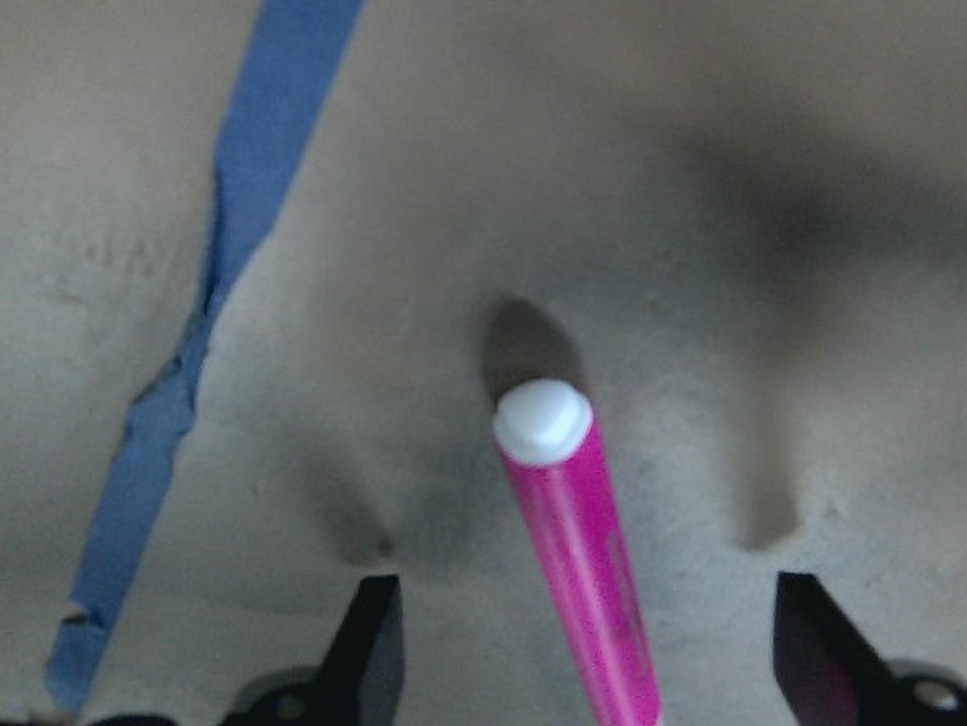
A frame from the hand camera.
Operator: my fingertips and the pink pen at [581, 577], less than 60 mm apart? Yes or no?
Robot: Yes
